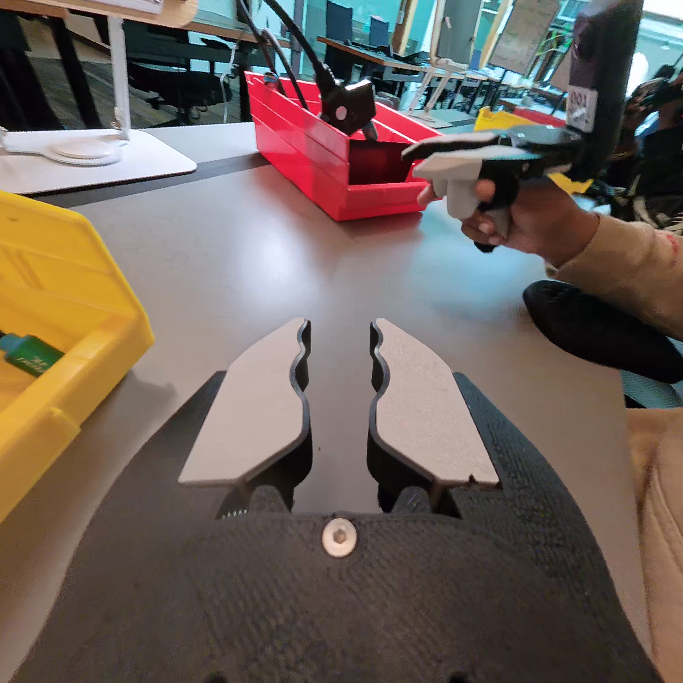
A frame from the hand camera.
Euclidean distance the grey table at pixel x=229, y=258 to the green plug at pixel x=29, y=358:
7.0 inches
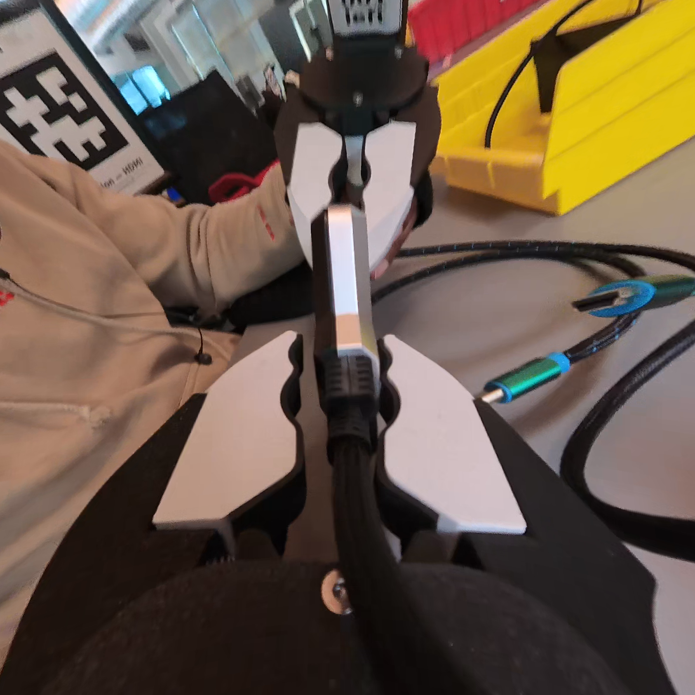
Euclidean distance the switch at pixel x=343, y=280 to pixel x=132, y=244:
15.1 inches
